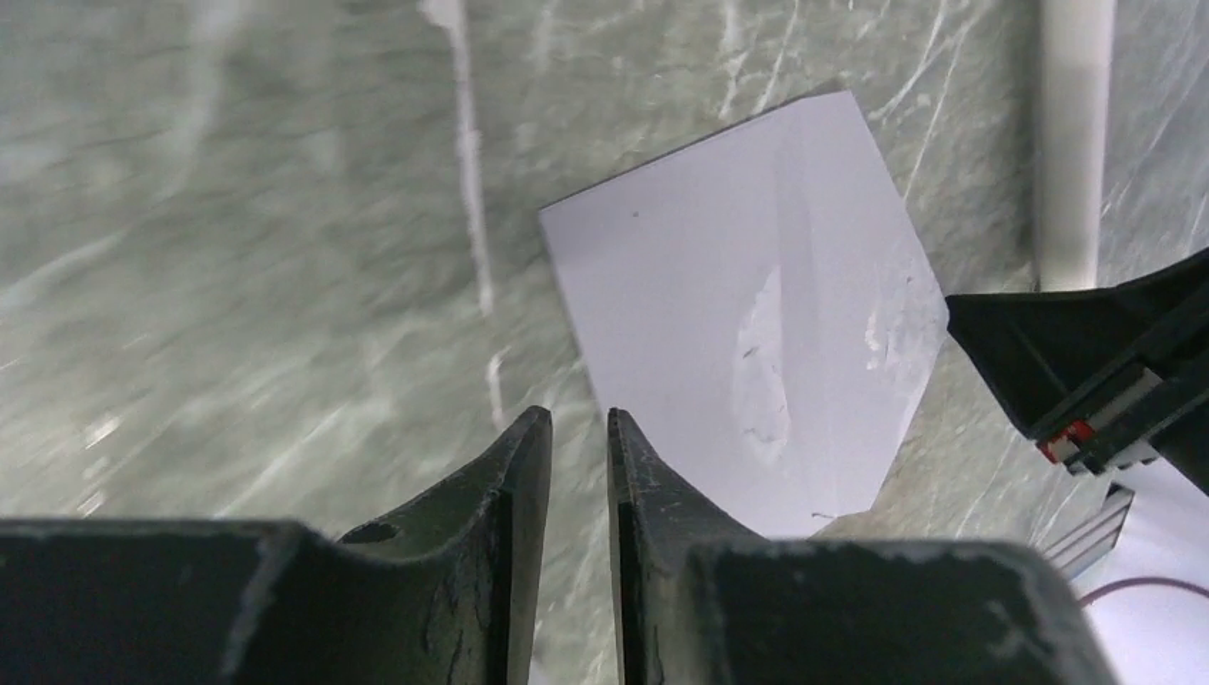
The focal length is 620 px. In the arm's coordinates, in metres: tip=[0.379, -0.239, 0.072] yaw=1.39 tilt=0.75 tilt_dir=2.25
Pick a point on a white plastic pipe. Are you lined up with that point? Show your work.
White plastic pipe: at (1085, 120)
Spot straight below the gripper: (489, 348)
Gap right in the image ≈ 0.284 m
Gap up in the image ≈ 0.072 m
Image right, in the arm's axes = (cos(yaw), sin(yaw)) = (cos(1.39), sin(1.39)) = (0.180, 0.984)
Image up, in the arm's axes = (-sin(yaw), cos(yaw)) = (-0.984, 0.180)
Move = gap right × image right + gap up × image up = 0.284 × (0.180, 0.984) + 0.072 × (-0.984, 0.180) = (-0.020, 0.292) m
New position = tip + move = (0.379, -0.239) + (-0.020, 0.292) = (0.359, 0.053) m
Distance to move = √((-0.020)² + 0.292²) = 0.293 m
Lined up (within 0.02 m)? 0.293 ≥ 0.02, so no
